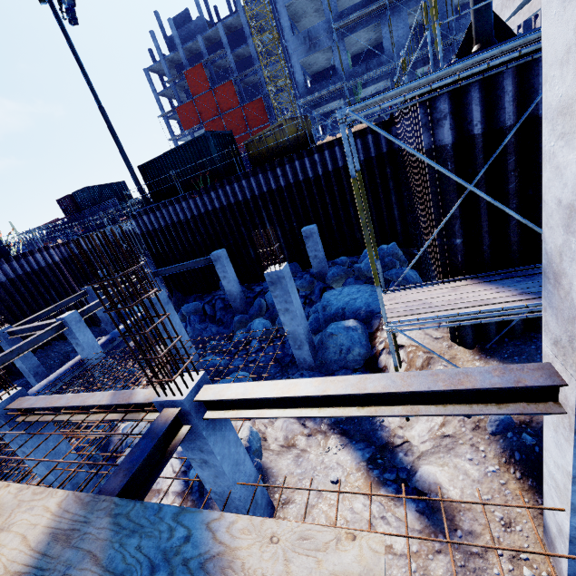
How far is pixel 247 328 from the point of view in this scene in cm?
1407

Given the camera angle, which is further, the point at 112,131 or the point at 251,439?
the point at 112,131

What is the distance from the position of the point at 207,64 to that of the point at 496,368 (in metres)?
61.3

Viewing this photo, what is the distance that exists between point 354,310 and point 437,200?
15.6 ft

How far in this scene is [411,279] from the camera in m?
10.5

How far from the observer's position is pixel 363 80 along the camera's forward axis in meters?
24.9

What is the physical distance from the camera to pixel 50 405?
5.61m

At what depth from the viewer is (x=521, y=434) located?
5.20m

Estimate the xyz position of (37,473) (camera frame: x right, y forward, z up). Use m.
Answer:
(-5.89, 6.84, -4.36)

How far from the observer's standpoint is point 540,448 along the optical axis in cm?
499

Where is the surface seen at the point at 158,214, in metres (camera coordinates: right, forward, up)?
(-7.79, 17.46, 4.41)

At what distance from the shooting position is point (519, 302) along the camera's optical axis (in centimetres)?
527

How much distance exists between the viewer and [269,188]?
15.2 metres

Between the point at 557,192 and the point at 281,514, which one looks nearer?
the point at 557,192

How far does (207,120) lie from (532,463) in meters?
59.1

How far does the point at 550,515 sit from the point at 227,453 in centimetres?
458

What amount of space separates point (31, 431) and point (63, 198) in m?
38.9

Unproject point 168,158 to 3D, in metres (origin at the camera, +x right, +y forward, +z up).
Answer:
(-7.14, 17.35, 7.74)

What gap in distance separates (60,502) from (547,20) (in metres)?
6.27

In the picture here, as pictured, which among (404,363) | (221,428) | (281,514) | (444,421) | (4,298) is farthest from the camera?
(4,298)

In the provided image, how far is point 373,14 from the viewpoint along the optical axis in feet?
74.6

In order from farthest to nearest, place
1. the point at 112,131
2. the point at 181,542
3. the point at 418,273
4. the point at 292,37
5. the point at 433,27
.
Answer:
the point at 292,37
the point at 433,27
the point at 112,131
the point at 418,273
the point at 181,542
